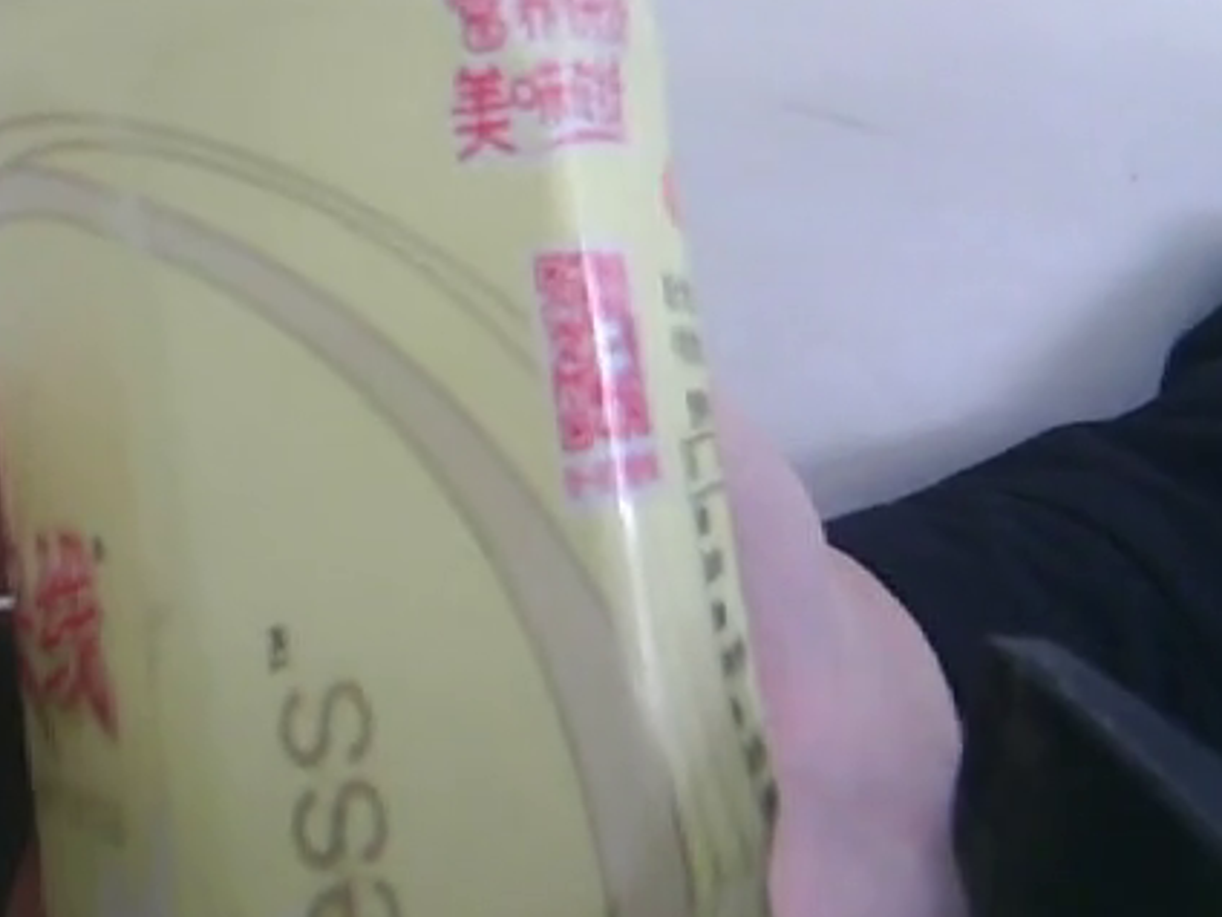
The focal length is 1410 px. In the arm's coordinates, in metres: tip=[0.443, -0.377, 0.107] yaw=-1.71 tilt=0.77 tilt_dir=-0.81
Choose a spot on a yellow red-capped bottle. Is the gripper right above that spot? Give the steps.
Yellow red-capped bottle: at (361, 451)
Where the gripper would land: (82, 708)
Error right in the image ≈ -0.028 m (measured in the arm's xy plane; from this camera angle, the point appears right of the landing spot)
Error up in the image ≈ 0.018 m
Image right, in the arm's axes = (cos(yaw), sin(yaw)) = (cos(-1.71), sin(-1.71)) = (-0.139, -0.990)
Image up, in the arm's axes = (-sin(yaw), cos(yaw)) = (0.990, -0.139)
Move = error right × image right + error up × image up = -0.028 × (-0.139, -0.990) + 0.018 × (0.990, -0.139) = (0.022, 0.025) m
New position = tip + move = (0.443, -0.377) + (0.022, 0.025) = (0.465, -0.352) m
Distance to move = √(0.022² + 0.025²) = 0.033 m
Lined up (within 0.02 m)? 0.033 ≥ 0.02, so no
